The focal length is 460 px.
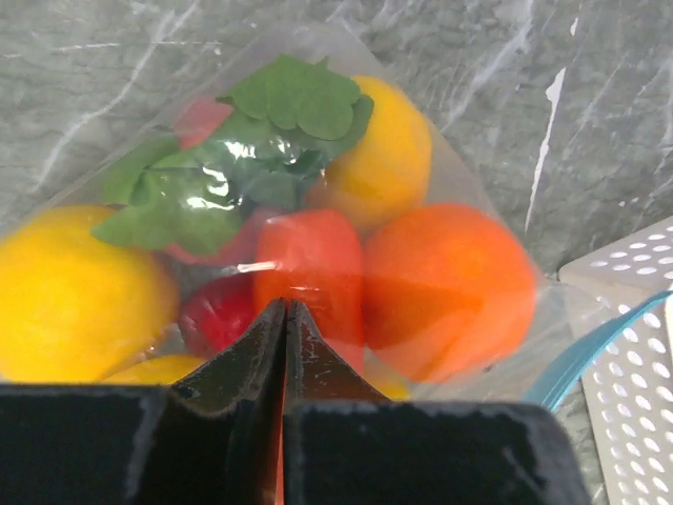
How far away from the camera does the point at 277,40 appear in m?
0.23

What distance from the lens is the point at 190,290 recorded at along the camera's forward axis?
168 mm

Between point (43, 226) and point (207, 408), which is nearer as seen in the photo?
point (207, 408)

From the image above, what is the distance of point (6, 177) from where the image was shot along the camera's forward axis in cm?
20.6

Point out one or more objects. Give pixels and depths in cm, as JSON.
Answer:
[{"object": "lemon", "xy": [66, 295], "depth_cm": 15.5}]

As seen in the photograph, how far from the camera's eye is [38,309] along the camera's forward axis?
0.504 ft

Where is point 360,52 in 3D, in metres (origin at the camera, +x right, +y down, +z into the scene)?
(0.012, -0.108, 0.245)

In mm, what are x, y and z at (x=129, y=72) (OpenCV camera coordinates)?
(-101, -88, 215)

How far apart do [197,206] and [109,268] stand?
0.130 ft

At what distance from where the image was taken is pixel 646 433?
0.28m

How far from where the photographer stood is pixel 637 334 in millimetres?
251

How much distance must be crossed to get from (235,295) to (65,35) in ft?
0.51

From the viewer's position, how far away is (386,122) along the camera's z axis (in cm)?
18.0

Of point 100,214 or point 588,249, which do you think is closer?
point 100,214

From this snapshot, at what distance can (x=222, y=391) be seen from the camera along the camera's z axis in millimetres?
75

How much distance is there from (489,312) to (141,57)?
19.6 centimetres

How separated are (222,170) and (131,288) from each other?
0.06 metres

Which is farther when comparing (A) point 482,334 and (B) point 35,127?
(B) point 35,127
